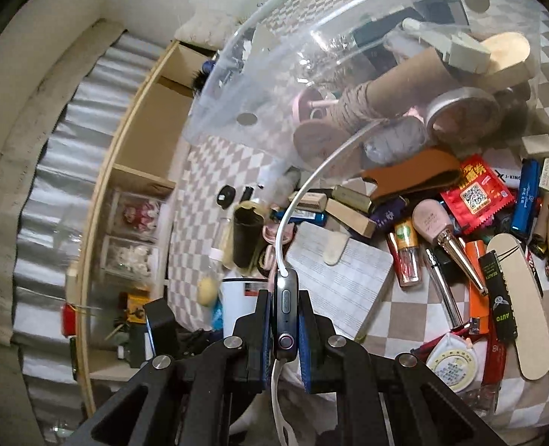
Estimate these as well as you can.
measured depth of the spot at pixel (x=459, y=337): 12.9 centimeters
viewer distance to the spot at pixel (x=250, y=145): 24.0 centimeters
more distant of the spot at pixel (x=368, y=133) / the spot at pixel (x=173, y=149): the spot at pixel (x=173, y=149)
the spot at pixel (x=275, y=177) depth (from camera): 34.7 centimeters
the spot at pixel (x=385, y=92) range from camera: 17.5 centimeters
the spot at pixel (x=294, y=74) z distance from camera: 13.3 centimeters
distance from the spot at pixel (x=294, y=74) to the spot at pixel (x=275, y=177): 21.6 centimeters
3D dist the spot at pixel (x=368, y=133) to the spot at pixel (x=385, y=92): 5.4 centimeters
